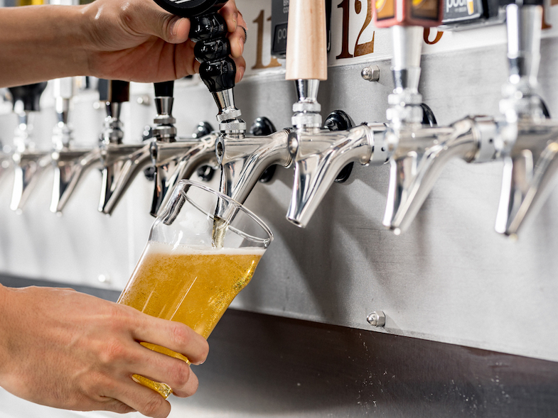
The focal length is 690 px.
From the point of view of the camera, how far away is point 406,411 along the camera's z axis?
700 mm

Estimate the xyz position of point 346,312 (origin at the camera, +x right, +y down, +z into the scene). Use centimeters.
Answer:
(7, 11, 76)

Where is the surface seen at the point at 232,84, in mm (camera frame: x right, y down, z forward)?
(-45, -122, 664)

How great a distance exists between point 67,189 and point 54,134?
18cm

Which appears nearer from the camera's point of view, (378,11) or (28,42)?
(378,11)

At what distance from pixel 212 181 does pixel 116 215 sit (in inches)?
10.4

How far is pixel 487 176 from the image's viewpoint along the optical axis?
630 mm

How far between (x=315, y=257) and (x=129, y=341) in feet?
1.02

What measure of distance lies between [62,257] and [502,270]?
2.62ft

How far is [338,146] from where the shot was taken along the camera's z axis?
1.87 feet

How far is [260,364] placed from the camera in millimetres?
864

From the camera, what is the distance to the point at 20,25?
874 mm

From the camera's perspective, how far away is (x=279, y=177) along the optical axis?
2.69 ft

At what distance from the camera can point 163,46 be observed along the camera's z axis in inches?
32.3

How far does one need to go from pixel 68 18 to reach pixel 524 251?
59 centimetres

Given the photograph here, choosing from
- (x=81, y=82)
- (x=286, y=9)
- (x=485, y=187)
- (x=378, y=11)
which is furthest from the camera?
(x=81, y=82)

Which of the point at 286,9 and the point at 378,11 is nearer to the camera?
the point at 378,11

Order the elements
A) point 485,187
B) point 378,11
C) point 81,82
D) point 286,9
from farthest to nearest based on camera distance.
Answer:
point 81,82 → point 286,9 → point 485,187 → point 378,11

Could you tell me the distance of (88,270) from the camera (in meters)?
1.13

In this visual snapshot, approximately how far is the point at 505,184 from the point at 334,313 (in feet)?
1.11

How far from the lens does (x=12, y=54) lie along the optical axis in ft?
2.90

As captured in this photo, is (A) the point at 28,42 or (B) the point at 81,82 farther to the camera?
(B) the point at 81,82

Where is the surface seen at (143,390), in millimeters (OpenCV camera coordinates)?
(-109, 146, 550)
